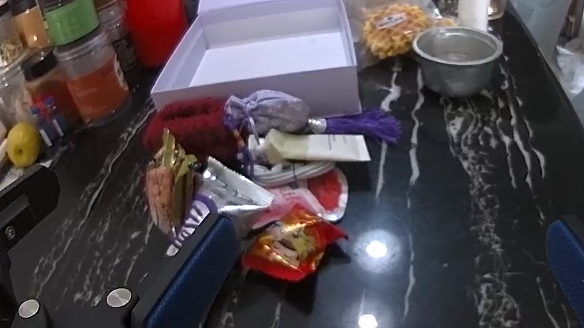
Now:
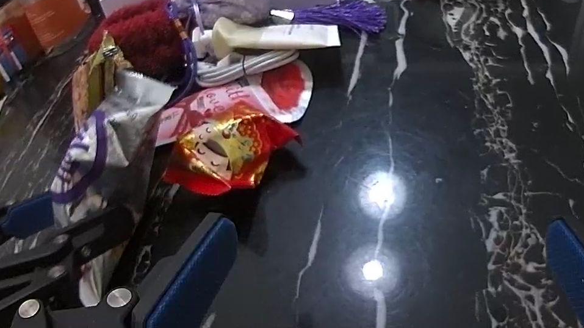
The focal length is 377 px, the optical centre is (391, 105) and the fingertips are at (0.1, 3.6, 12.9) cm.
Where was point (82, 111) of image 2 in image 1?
[162, 205]
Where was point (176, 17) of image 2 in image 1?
[231, 125]
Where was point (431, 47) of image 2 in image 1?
[437, 146]
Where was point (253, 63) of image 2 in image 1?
[302, 172]
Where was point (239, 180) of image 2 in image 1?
[305, 267]
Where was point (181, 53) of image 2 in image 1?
[235, 153]
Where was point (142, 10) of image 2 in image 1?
[195, 111]
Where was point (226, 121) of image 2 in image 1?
[293, 224]
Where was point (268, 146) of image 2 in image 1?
[325, 242]
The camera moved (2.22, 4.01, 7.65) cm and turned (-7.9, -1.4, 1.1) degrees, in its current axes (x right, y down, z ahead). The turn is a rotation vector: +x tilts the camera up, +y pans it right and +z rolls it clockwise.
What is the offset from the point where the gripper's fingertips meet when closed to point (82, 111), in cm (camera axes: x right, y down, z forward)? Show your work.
In image 1: (162, 205)
Lens distortion: too large to triangulate
Depth ≈ 16.8 cm
Right of the camera ≈ -18.4 cm
Down from the camera ≈ 0.4 cm
From the fingertips = (right, down, depth) - fingertips = (-18.4, 0.4, 16.8) - (0.1, 3.6, 12.9) = (-18.5, -3.2, 3.9) cm
Between the fingers? no
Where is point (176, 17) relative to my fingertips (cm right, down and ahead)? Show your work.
In image 1: (231, 125)
Lens distortion: too large to triangulate
Depth ≈ 22.5 cm
Right of the camera ≈ -14.9 cm
Down from the camera ≈ -6.0 cm
From the fingertips = (right, down, depth) - fingertips = (-14.9, -6.0, 22.5) - (0.1, 3.6, 12.9) = (-15.0, -9.6, 9.6) cm
Between the fingers? no
